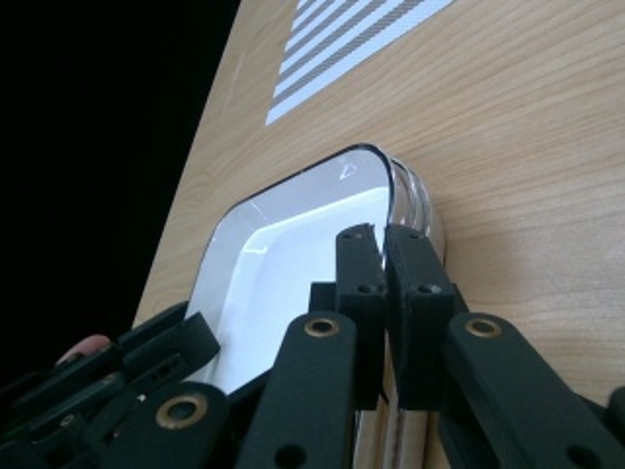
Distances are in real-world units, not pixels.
Next, the distance between the point at [338, 122] and the point at [293, 186]. 6.5 cm.
the depth at the point at [293, 186]? 19.0 cm.
How far does the camera sit from the point at [366, 268]? 8.2 cm.
Camera-to-point at [145, 387] range? 19.7 cm.
Which has the larger distance to the camera, the point at [583, 350] or the point at [508, 92]? The point at [508, 92].
Are the camera and the point at [186, 217] less than 80 cm apart? Yes or no? Yes.
dist the point at [366, 268] to the point at [583, 350]? 6.2 cm.
